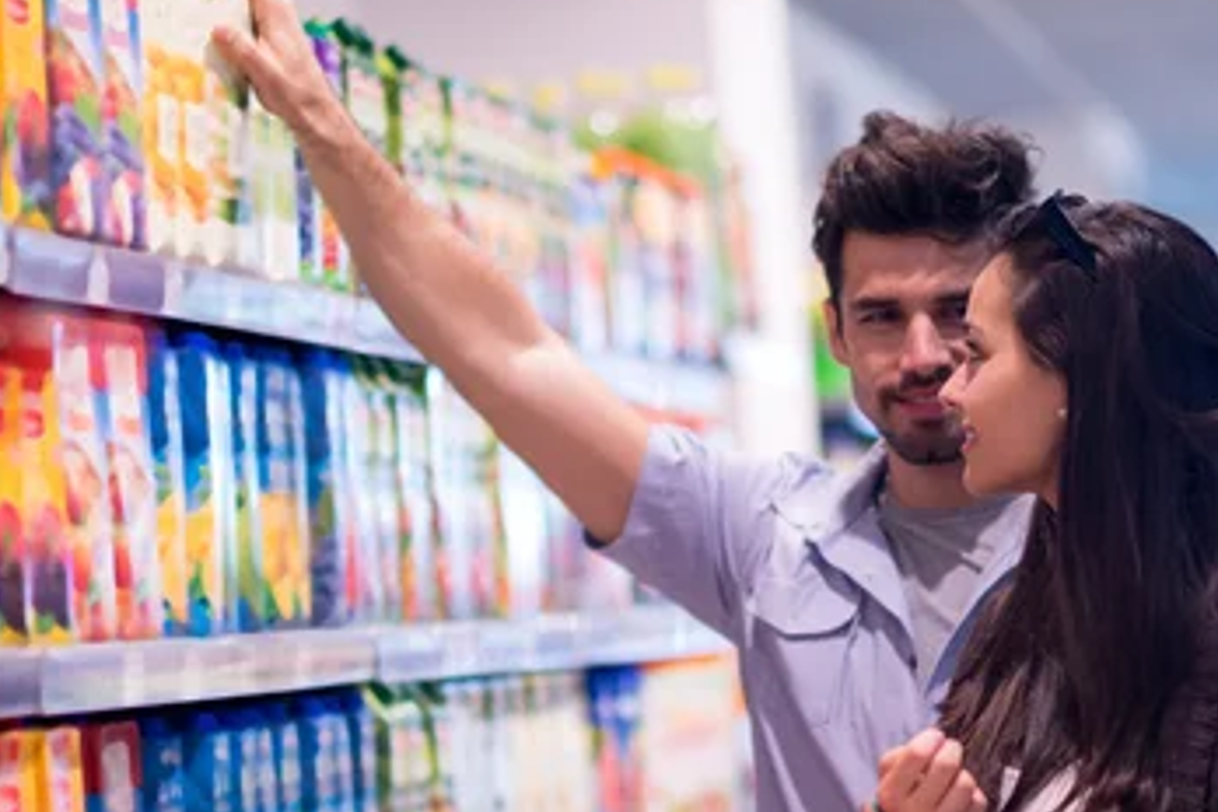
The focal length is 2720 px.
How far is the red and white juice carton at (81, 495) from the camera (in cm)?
275.0
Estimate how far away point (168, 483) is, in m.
2.932
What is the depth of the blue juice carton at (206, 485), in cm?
300.6
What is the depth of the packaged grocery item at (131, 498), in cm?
284.0
